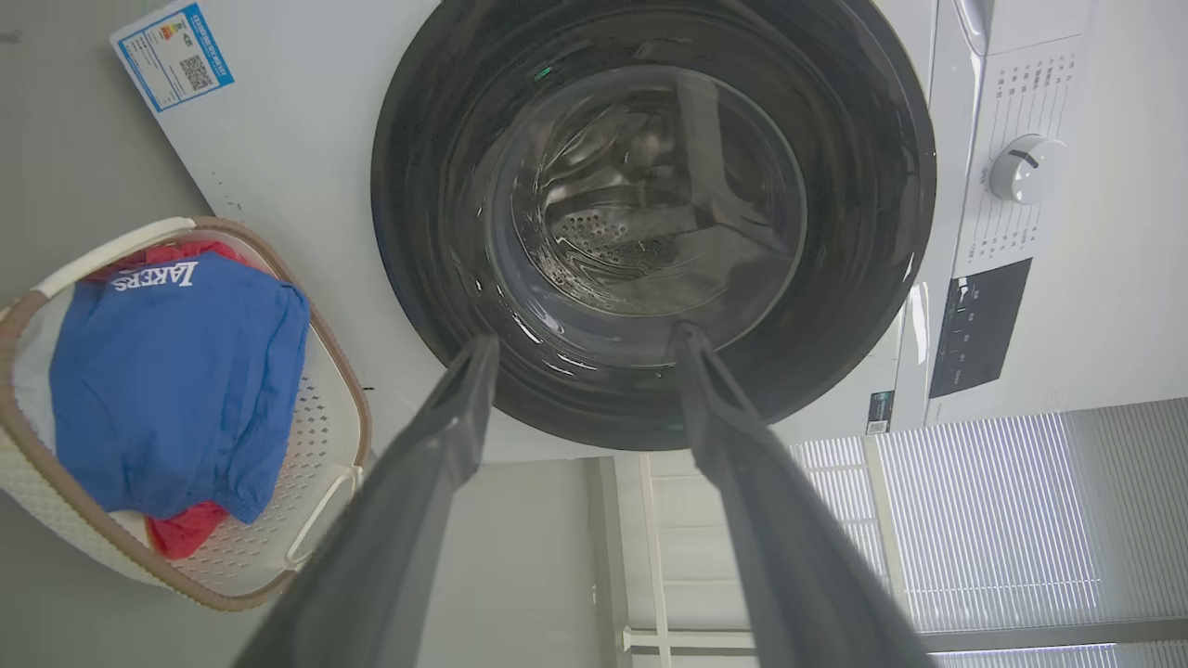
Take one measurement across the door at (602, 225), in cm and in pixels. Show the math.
Actual size: about 49.1 cm
Edge pixels: (375, 225), (930, 225)
Size in pixels = 930 - 375 = 555 px
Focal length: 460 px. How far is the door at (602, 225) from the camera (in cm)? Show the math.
Depth = focal length * actual size / size in pixels = 460 * 49.1 / 555 = 40.7 cm
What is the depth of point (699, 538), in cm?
173.7
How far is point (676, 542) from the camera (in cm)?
178.5
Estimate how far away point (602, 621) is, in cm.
163.8
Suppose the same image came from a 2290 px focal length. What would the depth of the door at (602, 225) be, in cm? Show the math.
Depth = focal length * actual size / size in pixels = 2290 * 49.1 / 555 = 202.6 cm
